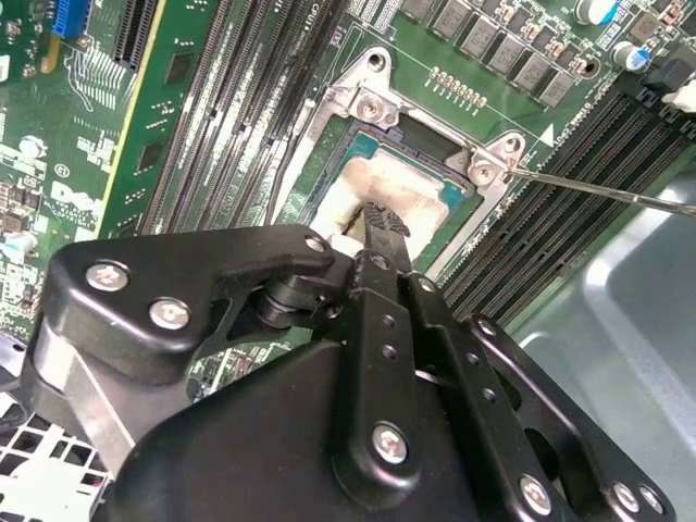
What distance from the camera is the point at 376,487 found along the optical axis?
57 millimetres

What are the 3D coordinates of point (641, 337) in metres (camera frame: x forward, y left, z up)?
(0.151, -0.104, -0.028)

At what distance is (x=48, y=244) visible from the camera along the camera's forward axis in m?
0.176

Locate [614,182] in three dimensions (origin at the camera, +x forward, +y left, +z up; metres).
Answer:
(0.157, -0.099, 0.028)

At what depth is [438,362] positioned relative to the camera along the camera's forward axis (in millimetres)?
96

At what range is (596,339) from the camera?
0.543 ft

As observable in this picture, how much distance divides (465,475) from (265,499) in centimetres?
3.7

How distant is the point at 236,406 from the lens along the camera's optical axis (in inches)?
2.47

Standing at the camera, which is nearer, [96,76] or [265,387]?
[265,387]

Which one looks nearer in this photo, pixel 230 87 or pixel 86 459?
pixel 230 87

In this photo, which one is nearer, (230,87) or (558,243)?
(230,87)

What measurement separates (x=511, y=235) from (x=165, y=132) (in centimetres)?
13.2

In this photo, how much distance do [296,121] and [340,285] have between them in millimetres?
66

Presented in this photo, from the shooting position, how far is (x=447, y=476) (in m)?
0.070

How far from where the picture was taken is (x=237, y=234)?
10.0 centimetres

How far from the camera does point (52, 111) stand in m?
0.145

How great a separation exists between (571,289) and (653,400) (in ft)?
0.186

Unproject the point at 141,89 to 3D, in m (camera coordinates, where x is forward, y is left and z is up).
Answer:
(0.111, 0.053, 0.044)

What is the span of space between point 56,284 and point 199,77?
0.313 feet

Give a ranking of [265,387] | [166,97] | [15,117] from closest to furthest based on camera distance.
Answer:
[265,387] → [166,97] → [15,117]

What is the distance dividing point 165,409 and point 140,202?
0.344ft

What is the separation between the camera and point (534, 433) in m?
0.101

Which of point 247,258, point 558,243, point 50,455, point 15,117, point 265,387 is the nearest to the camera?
point 265,387
